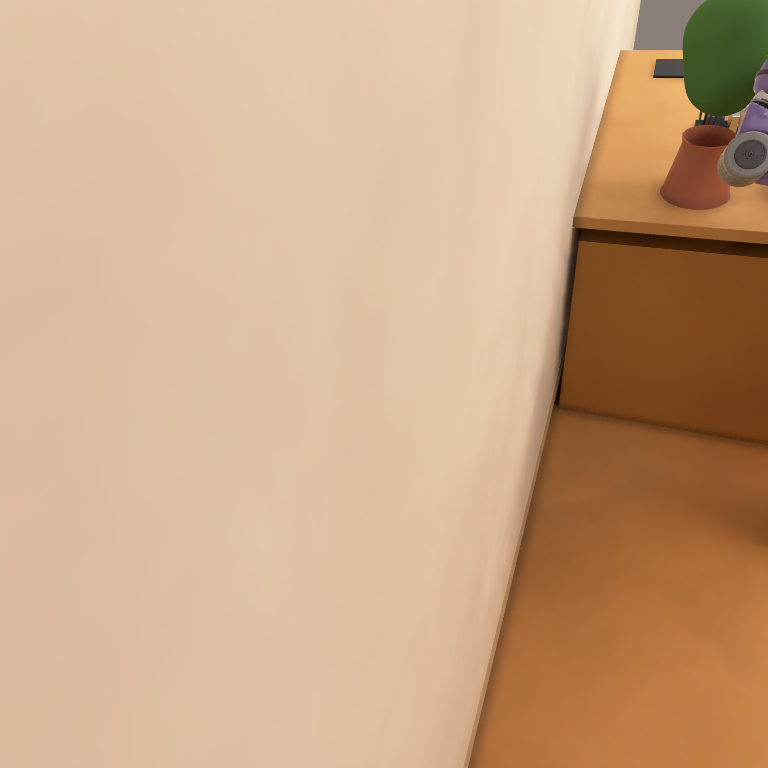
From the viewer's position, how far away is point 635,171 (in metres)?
1.844

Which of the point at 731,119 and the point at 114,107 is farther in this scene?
the point at 731,119

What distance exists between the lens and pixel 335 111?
0.984 feet

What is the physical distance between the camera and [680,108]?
2.091 meters

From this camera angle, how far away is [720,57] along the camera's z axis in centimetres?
141.4

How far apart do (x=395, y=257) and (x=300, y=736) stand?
12.38 inches

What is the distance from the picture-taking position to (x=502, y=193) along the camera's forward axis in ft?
2.368

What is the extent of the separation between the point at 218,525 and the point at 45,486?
97 mm

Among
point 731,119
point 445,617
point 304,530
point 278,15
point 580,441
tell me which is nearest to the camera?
point 278,15

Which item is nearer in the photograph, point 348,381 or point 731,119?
point 348,381

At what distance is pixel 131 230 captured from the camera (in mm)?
189

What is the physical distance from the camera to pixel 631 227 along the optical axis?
5.520ft

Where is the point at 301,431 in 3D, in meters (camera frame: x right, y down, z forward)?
(-0.043, 0.025, 0.325)

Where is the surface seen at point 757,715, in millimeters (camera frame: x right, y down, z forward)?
(922, 818, 1549)

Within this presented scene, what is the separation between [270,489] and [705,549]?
6.268ft

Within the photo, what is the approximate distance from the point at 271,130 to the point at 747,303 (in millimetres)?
1845

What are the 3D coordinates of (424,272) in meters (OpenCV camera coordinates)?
(0.031, -0.086, 0.483)

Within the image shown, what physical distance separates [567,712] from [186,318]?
67.54 inches

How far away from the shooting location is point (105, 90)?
17.1 centimetres

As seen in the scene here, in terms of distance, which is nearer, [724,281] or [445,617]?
[445,617]

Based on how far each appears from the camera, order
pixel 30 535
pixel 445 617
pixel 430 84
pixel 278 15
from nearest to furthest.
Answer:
pixel 30 535, pixel 278 15, pixel 430 84, pixel 445 617

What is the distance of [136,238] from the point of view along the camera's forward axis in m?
0.192

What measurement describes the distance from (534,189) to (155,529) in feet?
2.834
